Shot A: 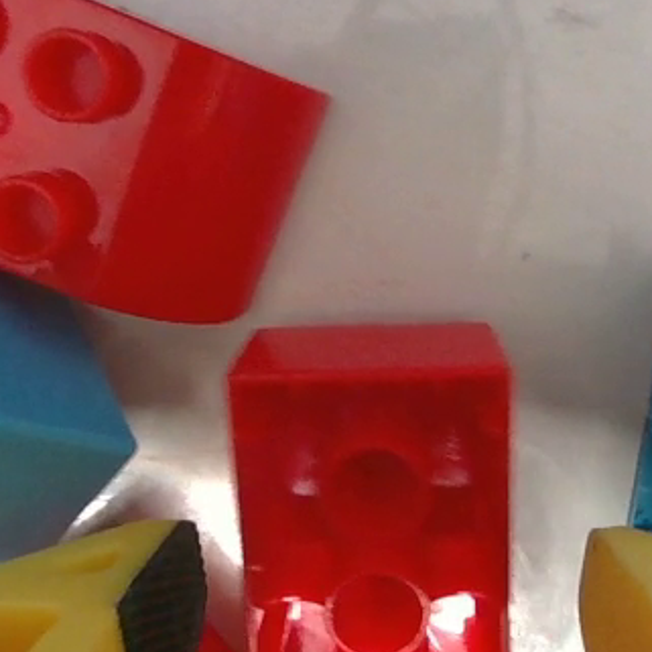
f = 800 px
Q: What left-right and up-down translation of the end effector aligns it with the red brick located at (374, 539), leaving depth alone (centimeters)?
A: The end effector points straight at the red brick located at (374, 539) after shifting 0.3 cm left and 0.2 cm up.
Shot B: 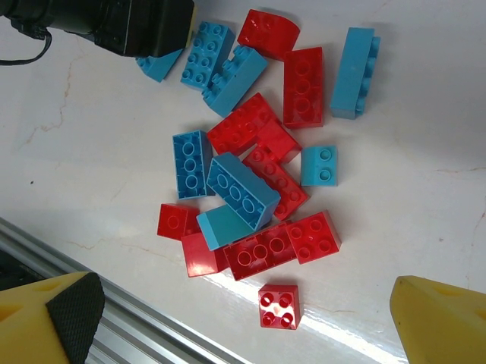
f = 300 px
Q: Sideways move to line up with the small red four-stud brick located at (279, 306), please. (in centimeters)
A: The sideways correction needed to align the end effector with the small red four-stud brick located at (279, 306) is 2.9 cm right.
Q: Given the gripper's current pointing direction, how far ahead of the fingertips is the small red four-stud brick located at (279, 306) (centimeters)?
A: The forward offset of the small red four-stud brick located at (279, 306) from the gripper's fingertips along the gripper's axis is 10.9 cm.
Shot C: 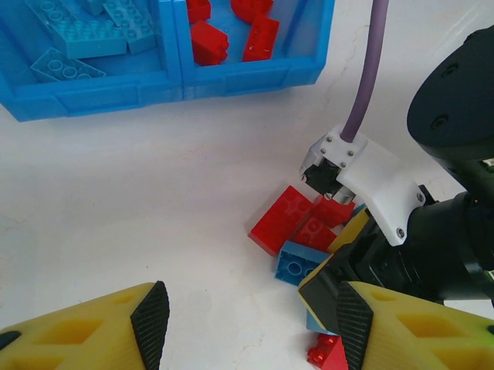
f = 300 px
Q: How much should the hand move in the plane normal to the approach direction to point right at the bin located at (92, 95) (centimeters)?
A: Pointing the fingers straight at the bin located at (92, 95) calls for a shift of 14.4 cm left and 2.6 cm up.
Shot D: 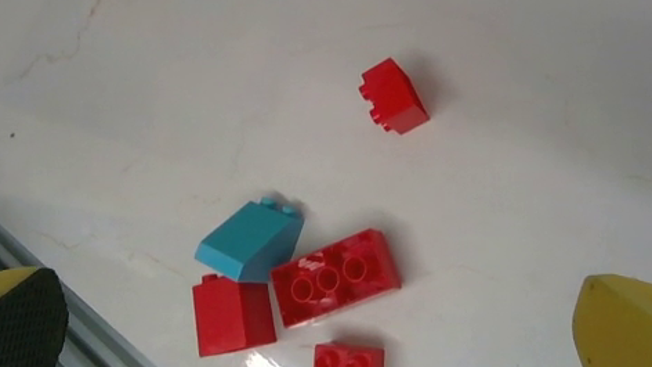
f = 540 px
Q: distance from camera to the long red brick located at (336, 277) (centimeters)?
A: The camera depth at the long red brick located at (336, 277) is 28.4 cm.
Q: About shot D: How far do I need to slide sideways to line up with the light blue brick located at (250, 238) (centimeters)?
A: I need to move sideways to line up with the light blue brick located at (250, 238), and the move is 3.5 cm left.
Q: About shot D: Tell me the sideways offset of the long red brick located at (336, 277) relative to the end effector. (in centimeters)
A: The lateral offset of the long red brick located at (336, 277) from the gripper fingertips is 1.1 cm right.
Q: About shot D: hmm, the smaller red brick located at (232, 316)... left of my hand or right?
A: Relative to the gripper, the smaller red brick located at (232, 316) is on the left.
